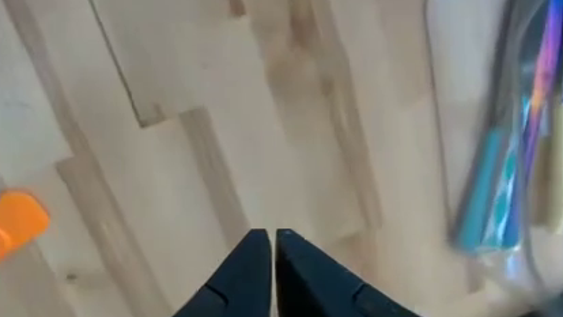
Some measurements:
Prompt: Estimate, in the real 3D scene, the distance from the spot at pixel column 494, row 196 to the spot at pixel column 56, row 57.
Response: 33.0 centimeters.

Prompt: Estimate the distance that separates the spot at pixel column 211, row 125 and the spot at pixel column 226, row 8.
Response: 7.3 centimeters.

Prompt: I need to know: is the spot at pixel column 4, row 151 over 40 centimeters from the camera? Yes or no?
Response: No.

